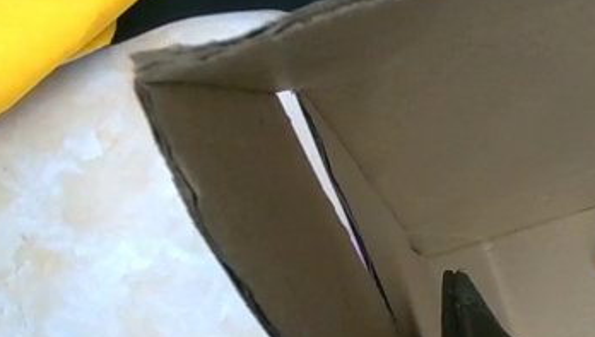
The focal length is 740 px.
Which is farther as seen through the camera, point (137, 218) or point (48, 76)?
point (48, 76)

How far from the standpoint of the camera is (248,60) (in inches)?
3.82

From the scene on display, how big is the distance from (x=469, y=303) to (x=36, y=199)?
0.32 m

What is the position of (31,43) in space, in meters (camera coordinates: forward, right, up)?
(0.362, -0.119, 0.057)

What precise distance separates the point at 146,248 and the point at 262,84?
280mm

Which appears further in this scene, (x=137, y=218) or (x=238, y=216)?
(x=137, y=218)

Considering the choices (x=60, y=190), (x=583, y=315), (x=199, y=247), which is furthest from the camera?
(x=60, y=190)

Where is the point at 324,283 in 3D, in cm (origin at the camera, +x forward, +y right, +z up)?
(9.7, 0.4, -1.5)

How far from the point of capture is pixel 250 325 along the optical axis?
0.35 meters

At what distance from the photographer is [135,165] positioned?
0.39 metres

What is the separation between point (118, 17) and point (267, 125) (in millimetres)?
312

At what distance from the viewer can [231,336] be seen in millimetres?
355

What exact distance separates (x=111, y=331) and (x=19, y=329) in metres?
0.05

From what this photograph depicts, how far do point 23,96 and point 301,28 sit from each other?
1.014ft

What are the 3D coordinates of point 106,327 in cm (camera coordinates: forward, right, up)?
(37.1, -9.0, -7.7)

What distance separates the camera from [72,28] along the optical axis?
1.186ft

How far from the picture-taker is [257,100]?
10.9 cm

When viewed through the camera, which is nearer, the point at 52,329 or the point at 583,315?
the point at 583,315

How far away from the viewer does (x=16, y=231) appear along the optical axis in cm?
39.3

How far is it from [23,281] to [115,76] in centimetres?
11.2

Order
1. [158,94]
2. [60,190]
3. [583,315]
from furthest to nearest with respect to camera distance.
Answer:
[60,190] → [583,315] → [158,94]

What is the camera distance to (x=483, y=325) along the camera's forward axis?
0.354ft

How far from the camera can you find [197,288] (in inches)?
14.34
